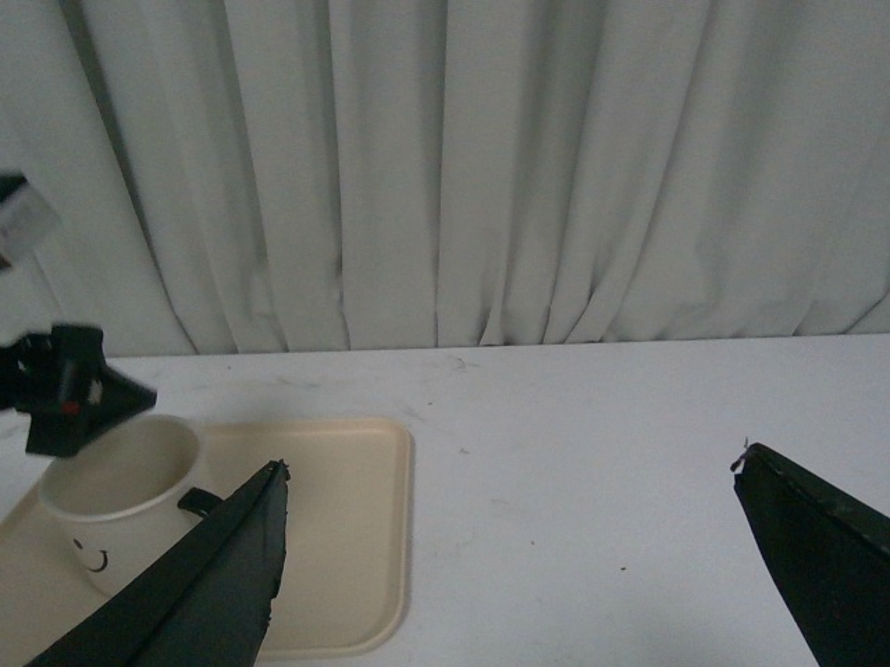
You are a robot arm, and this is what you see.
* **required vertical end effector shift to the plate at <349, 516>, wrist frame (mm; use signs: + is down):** +262
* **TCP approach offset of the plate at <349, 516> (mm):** 225
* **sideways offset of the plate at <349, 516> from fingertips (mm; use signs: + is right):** -83
